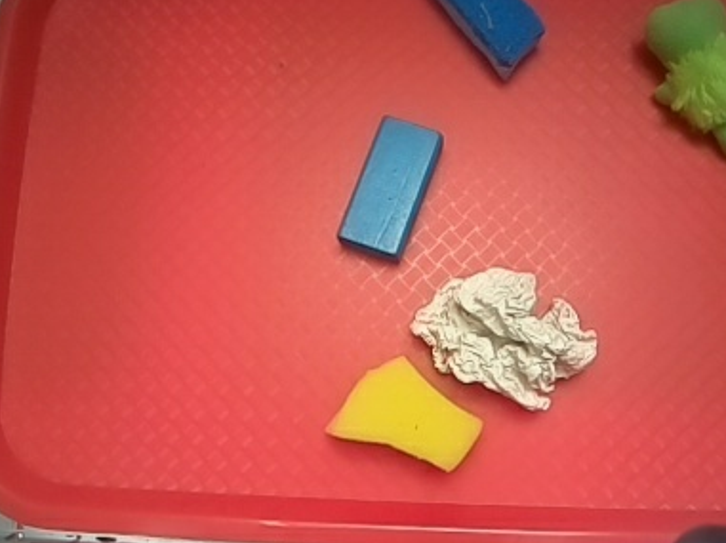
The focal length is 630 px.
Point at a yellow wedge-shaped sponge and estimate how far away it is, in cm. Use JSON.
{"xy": [404, 418], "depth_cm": 28.8}
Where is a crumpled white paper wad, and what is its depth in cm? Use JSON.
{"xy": [504, 338], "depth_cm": 28.7}
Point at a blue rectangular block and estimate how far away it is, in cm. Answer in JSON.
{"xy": [391, 183], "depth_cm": 29.8}
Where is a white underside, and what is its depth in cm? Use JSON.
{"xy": [473, 37], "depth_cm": 30.7}
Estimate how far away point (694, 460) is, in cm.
29.3
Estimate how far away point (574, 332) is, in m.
0.290
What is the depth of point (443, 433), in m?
0.288
